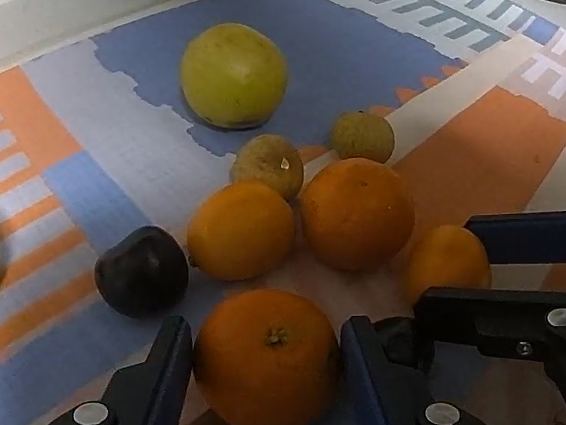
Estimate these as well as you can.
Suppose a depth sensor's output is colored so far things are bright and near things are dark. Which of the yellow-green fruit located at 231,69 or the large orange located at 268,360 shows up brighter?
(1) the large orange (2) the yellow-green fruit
(2)
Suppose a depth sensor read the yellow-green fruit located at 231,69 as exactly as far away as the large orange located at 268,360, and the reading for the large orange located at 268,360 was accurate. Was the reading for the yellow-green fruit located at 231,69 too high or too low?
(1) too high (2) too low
(2)
